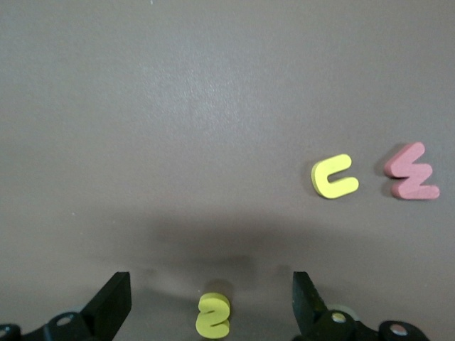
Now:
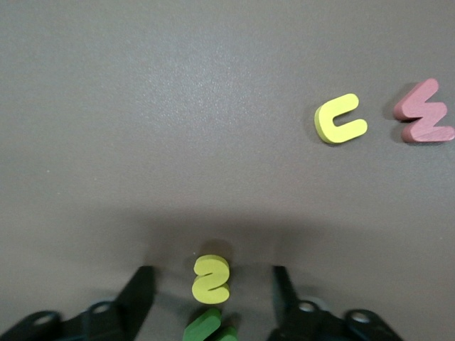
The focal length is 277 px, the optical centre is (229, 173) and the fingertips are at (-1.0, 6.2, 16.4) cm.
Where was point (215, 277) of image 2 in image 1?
[216, 315]
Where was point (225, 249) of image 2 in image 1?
[226, 287]
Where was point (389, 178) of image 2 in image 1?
[378, 229]
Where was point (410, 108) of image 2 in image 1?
[398, 168]
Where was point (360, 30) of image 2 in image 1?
[355, 95]
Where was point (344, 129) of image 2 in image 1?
[337, 186]
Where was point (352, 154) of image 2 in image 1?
[345, 207]
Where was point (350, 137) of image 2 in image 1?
[343, 193]
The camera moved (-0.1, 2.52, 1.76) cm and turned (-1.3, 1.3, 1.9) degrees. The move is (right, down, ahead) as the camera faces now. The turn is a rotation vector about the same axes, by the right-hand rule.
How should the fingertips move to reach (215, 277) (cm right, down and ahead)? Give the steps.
In image 1: (216, 315)
Lens distortion: small
With the camera's turn undone = (216, 315) rotated by (1.3, -1.3, -1.9) degrees = (214, 308)
Parallax in y = 308 − 277 = 31 px
Pixels from centre = 308 − 173 = 135 px
Depth = (focal length × move down − pixels from centre × move ahead) / parallax = (277 × 2.52 − 135 × 1.76) / 31 = (698.04 − 237.6) / 31 = 460.44 / 31 = 14.9 cm
Right of the camera = (x − centre x) × depth / focal length = (215 − 229) × 14.9 / 277 = -0.8 cm
Down from the camera = (y − centre y) × depth / focal length = (277 − 173) × 14.9 / 277 = 5.6 cm
Offset = (right, down, depth) − fingertips = (-0.8, 5.6, 14.9) − (-1.0, 6.2, 16.4) = (0.2, -0.6, -1.5) cm
Would the fingertips close on that exact spot? yes
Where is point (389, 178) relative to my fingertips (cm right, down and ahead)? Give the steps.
In image 1: (378, 229)
Lens distortion: small
With the camera's turn undone = (378, 229) rotated by (1.3, -1.3, -1.9) degrees = (371, 217)
Parallax in y = 217 − 178 = 39 px
Pixels from centre = 217 − 173 = 44 px
Depth = (focal length × move down − pixels from centre × move ahead) / parallax = (277 × 2.52 − 44 × 1.76) / 39 = (698.04 − 77.44) / 39 = 620.6 / 39 = 15.9 cm
Right of the camera = (x − centre x) × depth / focal length = (389 − 229) × 15.9 / 277 = 9.2 cm
Down from the camera = (y − centre y) × depth / focal length = (178 − 173) × 15.9 / 277 = 0.3 cm
Offset = (right, down, depth) − fingertips = (9.2, 0.3, 15.9) − (-1.0, 6.2, 16.4) = (10.2, -5.9, -0.5) cm
Would the fingertips close on that exact spot? no
